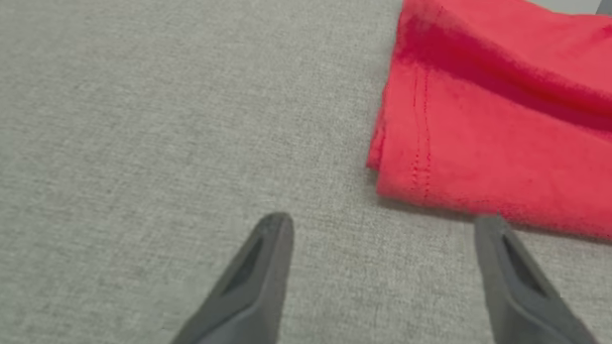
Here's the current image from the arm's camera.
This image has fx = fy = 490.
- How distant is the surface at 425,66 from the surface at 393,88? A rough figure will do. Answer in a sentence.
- The surface at 425,66 lies at a distance from the surface at 393,88 of about 28 mm.
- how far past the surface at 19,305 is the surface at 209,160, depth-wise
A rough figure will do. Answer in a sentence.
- The extra depth of the surface at 209,160 over the surface at 19,305 is 43 mm.
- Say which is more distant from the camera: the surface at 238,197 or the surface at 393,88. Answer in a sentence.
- Between the surface at 238,197 and the surface at 393,88, the one lying at greater depth is the surface at 393,88.
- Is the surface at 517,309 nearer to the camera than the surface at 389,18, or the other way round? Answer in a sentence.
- Between the surface at 389,18 and the surface at 517,309, the one that comes first in depth is the surface at 517,309.
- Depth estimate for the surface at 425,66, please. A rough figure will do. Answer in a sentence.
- The scene depth at the surface at 425,66 is 227 mm.
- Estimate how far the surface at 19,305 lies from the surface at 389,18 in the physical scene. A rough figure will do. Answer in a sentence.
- From the surface at 389,18 to the surface at 19,305 it is 241 mm.
